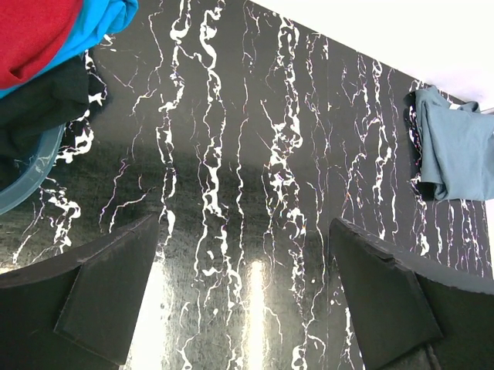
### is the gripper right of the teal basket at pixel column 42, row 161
yes

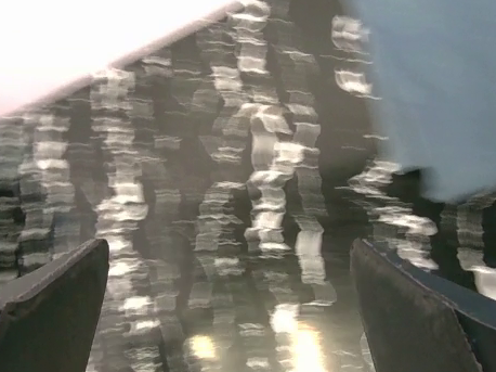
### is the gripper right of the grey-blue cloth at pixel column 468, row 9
no

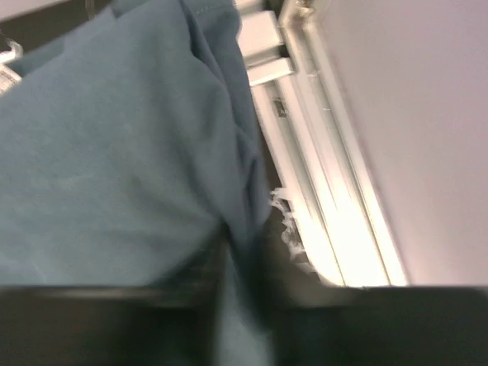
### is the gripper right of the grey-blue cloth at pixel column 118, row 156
yes

